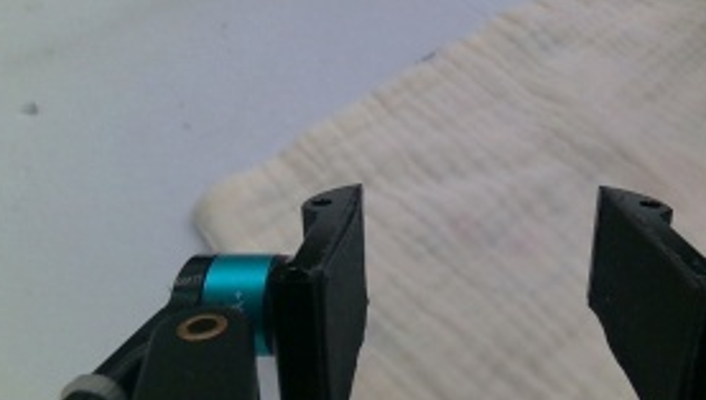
Estimate how far from the lens the cloth at (600, 105) is.
A) 232mm
B) 118mm

A) 232mm

How far into the scene is pixel (337, 342), counting from the camera?
A) 43mm
B) 12mm
C) 23mm
D) 82mm

D) 82mm

Less than 200mm between the lens and pixel (253, 6)?
A) No
B) Yes

A) No

Pixel (90, 11) is it farther from camera than pixel (391, 373)?
A) Yes
B) No

A) Yes

what depth is pixel (355, 64) at
A) 244mm
B) 131mm

A) 244mm

In this picture, how far from the camera is pixel (426, 192)?
A) 126mm
B) 203mm

B) 203mm

